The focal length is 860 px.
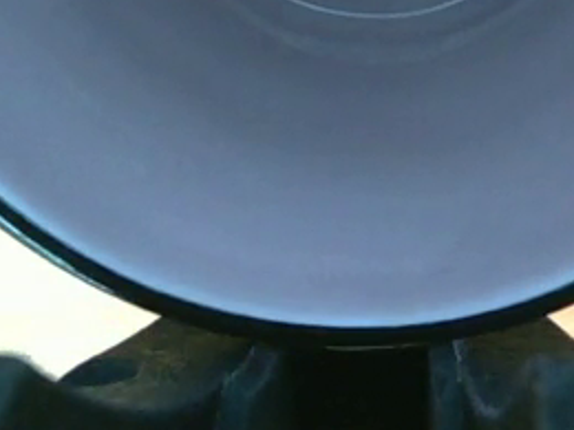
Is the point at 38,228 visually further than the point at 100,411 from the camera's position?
Yes

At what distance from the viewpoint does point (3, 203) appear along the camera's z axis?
0.259 feet

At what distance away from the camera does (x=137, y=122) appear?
0.307ft

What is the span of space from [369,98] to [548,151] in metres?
0.029

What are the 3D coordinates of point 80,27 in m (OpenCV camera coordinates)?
(-0.022, -0.021, 0.096)

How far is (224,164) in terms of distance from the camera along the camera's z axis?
0.095 meters

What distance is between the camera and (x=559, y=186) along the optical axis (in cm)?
8.4

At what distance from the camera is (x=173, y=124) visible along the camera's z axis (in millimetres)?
96

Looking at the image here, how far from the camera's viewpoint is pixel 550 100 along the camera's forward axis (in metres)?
0.094

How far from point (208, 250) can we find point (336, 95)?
0.113ft

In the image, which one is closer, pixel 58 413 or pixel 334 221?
pixel 58 413

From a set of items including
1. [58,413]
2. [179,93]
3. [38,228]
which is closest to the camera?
[58,413]

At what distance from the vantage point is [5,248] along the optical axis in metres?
0.211

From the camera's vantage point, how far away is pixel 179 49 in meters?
0.106

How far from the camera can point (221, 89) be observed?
10.5 centimetres

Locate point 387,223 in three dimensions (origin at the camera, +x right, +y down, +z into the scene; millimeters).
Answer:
(10, 1, 89)

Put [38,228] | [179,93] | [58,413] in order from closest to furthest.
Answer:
[58,413] < [38,228] < [179,93]

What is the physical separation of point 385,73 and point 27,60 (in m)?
0.048

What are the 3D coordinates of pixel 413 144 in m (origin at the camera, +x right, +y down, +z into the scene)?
(0.015, -0.008, 0.099)

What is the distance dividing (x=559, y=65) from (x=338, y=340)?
0.043 m

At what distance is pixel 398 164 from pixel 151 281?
0.102 ft

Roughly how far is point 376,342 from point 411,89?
3.9cm
